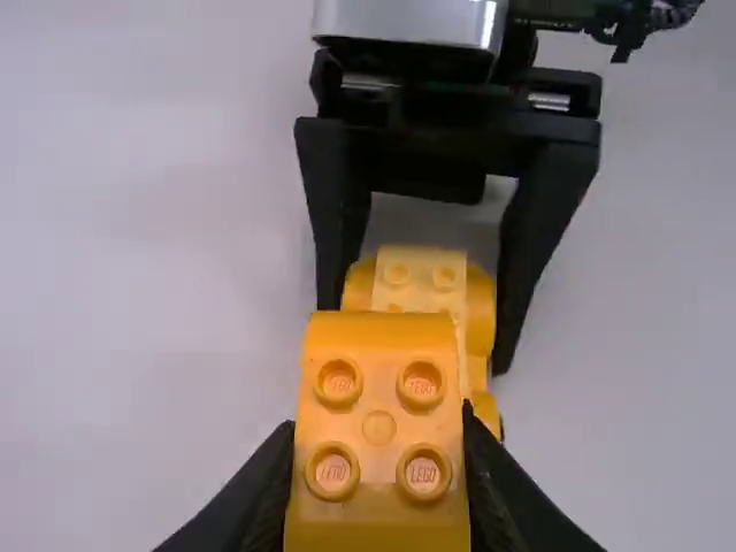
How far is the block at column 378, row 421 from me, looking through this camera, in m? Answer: It's roughly 0.085 m from the lens.
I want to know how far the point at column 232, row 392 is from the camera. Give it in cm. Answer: Maybe 17.7 cm.
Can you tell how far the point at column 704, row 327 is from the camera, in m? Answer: I'd say 0.187 m.
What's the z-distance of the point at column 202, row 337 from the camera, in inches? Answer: The point at column 202, row 337 sits about 7.5 in away.
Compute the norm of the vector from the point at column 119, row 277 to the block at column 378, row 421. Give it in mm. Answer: Estimated: 174 mm.
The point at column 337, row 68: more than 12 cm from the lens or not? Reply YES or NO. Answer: YES.
